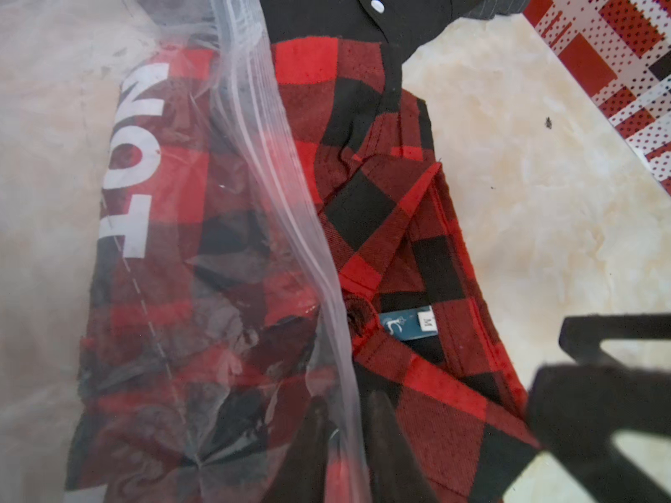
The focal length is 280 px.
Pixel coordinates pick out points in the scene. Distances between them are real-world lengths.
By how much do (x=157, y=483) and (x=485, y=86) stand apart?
0.348 metres

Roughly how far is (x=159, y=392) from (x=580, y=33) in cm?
51.8

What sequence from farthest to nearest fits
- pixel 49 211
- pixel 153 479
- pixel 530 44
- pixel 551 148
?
1. pixel 530 44
2. pixel 551 148
3. pixel 49 211
4. pixel 153 479

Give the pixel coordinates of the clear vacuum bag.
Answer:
(265, 152)

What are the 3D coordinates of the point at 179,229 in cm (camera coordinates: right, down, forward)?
(-7.7, -1.0, 14.2)

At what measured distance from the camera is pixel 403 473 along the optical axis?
0.205 ft

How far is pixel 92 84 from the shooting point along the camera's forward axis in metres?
0.196

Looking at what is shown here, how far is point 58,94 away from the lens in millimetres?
191

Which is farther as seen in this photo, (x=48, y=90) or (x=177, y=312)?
(x=48, y=90)

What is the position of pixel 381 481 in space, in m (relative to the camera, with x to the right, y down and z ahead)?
(0.010, 0.048, 0.063)

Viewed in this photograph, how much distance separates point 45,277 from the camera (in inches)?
6.36

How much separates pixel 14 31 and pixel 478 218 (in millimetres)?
351

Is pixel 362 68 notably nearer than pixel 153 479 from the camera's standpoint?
No

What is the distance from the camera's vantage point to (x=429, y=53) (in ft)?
0.842

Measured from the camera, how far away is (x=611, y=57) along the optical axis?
309 millimetres

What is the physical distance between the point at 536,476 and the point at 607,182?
24.1 cm

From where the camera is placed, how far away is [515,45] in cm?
28.0

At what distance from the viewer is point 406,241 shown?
0.189 metres
